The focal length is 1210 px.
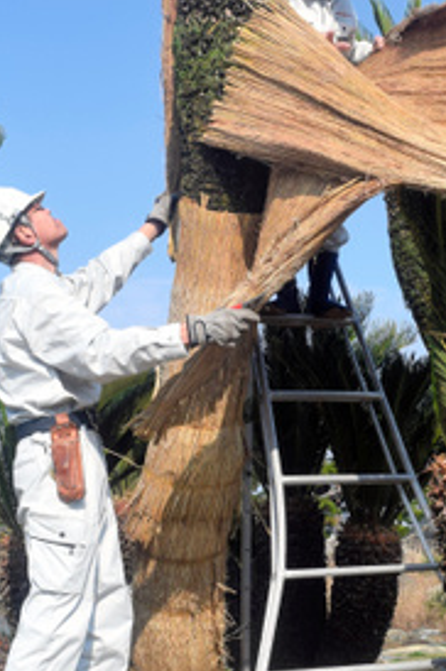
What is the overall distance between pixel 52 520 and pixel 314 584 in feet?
6.87

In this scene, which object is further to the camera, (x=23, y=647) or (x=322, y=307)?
(x=322, y=307)

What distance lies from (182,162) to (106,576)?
1869 millimetres

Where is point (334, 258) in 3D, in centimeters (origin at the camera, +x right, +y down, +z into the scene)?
(55, -38, 599)

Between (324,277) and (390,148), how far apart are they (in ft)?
4.72

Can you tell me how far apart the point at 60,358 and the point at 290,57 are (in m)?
1.54

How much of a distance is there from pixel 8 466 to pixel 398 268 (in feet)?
8.05

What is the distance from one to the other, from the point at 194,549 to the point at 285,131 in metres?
1.87

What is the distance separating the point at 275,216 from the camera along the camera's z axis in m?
5.06

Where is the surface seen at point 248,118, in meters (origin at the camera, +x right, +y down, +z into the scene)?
(0.11, -0.91, 5.11)

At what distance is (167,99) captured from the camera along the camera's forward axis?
222 inches

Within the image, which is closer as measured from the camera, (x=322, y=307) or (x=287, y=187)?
(x=287, y=187)

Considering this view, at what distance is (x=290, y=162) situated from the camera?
16.4 ft

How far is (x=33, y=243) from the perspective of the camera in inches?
207

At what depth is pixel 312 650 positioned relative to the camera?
6494 mm

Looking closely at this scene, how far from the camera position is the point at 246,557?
19.3 feet

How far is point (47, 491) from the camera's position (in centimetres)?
494

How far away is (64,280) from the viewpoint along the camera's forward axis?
523 centimetres

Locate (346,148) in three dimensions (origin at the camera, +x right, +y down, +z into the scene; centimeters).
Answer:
(49, -73, 474)

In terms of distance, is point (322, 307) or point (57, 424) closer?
point (57, 424)

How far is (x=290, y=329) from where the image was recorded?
6389 mm
